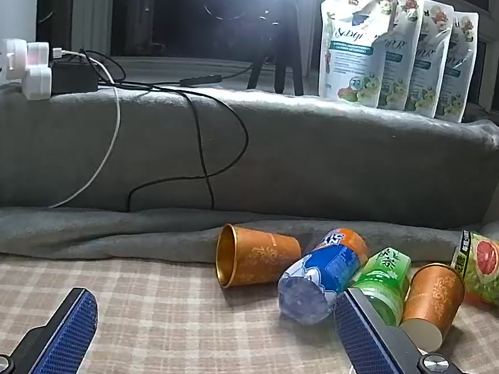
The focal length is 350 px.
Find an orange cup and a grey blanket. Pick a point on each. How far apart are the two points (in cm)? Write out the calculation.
Orange cup: pixel (250, 257), depth ≈ 36.7 cm
Grey blanket: pixel (40, 233), depth ≈ 39.7 cm
Offset in the image plane ≈ 25.4 cm
Depth offset = 39.7 - 36.7 = 3.0 cm
Straight-line distance = √(offset in the image plane² + depth offset²) = √(25.4² + 3.0²) = 25.6 cm
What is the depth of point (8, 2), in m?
0.485
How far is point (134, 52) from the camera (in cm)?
111.0
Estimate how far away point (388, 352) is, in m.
0.076
